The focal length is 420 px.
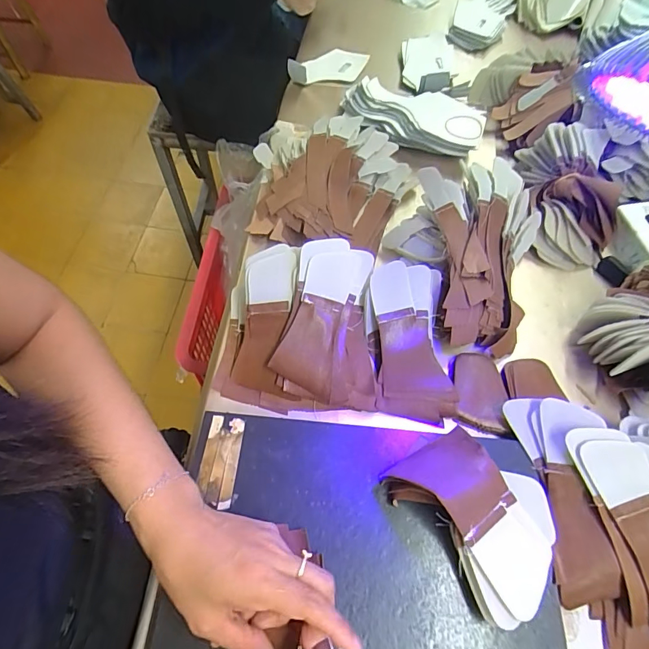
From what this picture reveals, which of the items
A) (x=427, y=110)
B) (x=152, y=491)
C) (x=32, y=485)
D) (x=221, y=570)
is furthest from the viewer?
(x=427, y=110)

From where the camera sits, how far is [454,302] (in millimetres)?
431

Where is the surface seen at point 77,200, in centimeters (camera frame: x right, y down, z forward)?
(-88.7, -44.4, 149.8)

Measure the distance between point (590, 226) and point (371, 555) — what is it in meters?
0.445

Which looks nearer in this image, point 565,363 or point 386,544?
point 386,544

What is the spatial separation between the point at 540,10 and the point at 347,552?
0.978 metres

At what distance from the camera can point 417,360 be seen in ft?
1.376

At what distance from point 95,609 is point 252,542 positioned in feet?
0.517

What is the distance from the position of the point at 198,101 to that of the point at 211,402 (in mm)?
692

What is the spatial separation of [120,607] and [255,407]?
0.194 metres

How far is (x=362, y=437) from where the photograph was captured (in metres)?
0.384

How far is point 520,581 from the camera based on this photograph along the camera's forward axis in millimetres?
304

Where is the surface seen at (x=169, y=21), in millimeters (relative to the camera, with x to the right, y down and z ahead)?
(-260, -509, 702)

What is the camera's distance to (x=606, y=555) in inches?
13.36

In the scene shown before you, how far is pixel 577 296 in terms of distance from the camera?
50.2 centimetres

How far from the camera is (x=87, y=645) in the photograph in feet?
1.048

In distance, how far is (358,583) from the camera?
325mm

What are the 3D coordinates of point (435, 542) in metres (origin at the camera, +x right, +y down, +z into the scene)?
(0.092, 0.179, 0.345)

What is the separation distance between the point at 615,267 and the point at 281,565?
506 millimetres

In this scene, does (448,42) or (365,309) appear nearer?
(365,309)

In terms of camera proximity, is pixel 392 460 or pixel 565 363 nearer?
pixel 392 460

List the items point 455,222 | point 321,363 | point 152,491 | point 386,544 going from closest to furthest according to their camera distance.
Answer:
point 152,491
point 386,544
point 321,363
point 455,222

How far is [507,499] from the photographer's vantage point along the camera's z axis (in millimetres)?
336
